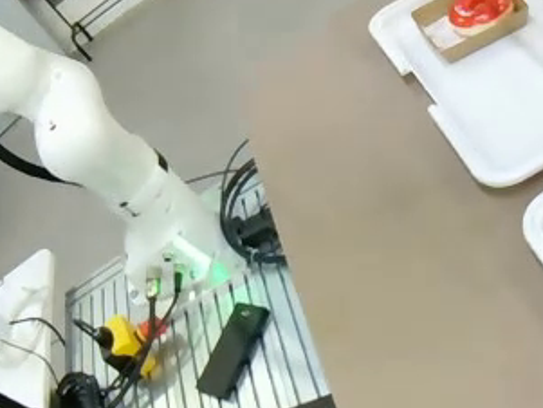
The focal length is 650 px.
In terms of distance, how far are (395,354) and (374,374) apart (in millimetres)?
30

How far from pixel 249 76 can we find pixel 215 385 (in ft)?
1.735

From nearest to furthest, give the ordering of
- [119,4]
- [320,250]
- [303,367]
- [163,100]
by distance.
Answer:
1. [320,250]
2. [303,367]
3. [163,100]
4. [119,4]

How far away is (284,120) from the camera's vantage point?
0.993 metres

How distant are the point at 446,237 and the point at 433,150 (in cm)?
13.8

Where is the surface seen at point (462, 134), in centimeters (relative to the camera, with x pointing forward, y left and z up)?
(74.9, -22.3, 8.5)

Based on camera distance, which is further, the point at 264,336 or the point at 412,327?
the point at 264,336

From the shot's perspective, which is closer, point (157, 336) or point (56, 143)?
point (56, 143)

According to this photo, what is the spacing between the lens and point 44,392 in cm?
106.0

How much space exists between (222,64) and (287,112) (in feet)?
7.250

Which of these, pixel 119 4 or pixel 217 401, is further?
pixel 119 4

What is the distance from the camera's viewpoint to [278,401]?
0.863 m

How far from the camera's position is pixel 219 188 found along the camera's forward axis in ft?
3.944

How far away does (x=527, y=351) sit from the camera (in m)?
0.562

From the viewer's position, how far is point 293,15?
3.070 meters

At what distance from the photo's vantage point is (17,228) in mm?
3465

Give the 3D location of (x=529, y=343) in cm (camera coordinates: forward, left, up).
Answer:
(56.6, -23.9, -12.9)

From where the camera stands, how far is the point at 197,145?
278.5 cm

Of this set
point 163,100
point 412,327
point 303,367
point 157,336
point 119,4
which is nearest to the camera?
point 412,327

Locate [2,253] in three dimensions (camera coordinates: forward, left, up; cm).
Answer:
(339.2, 148.1, -23.7)

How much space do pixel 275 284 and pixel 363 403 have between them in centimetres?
39.1

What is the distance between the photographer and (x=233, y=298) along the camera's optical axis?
102.8cm

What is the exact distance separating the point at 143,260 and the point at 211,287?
122 millimetres
